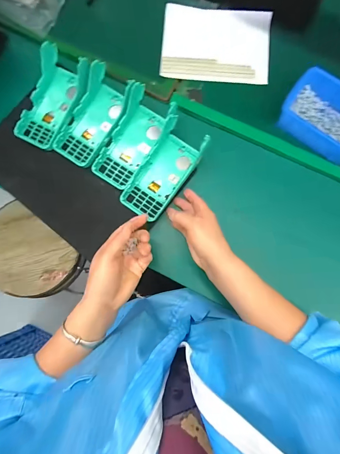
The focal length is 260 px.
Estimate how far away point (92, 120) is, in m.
0.432
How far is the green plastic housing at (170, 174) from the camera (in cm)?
44.7
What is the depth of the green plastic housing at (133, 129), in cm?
45.4
